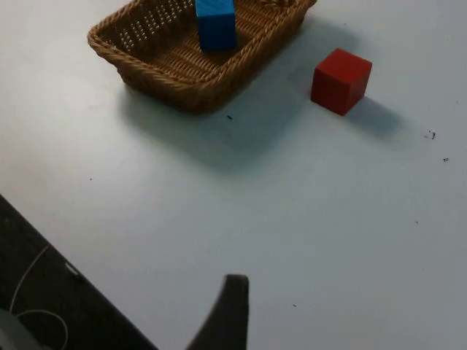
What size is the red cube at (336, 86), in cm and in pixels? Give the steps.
Real size ≈ 7.0 cm
Opposite edges: (327, 108), (352, 53)
Apparent size = √((352 − 327)² + (108 − 53)²) = 60 px
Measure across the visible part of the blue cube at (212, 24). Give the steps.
Real size ≈ 4.8 cm
Opposite edges: (198, 26), (235, 23)
Apparent size = √((235 − 198)² + (26 − 23)²) = 37 px
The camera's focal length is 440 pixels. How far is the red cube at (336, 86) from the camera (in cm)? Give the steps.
Distance = focal length × real size ÷ apparent size = 440 × 7.0 ÷ 60 = 51.3 cm
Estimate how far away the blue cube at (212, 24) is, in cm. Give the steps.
Distance = focal length × real size ÷ apparent size = 440 × 4.8 ÷ 37 = 57.1 cm
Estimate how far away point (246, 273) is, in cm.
42.3
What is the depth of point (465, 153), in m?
0.506
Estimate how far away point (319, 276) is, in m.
0.419
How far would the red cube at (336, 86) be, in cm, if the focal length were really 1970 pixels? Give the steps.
Distance = focal length × real size ÷ apparent size = 1970 × 7.0 ÷ 60 = 229.8 cm
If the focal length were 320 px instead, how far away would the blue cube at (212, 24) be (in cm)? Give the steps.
Distance = focal length × real size ÷ apparent size = 320 × 4.8 ÷ 37 = 41.5 cm
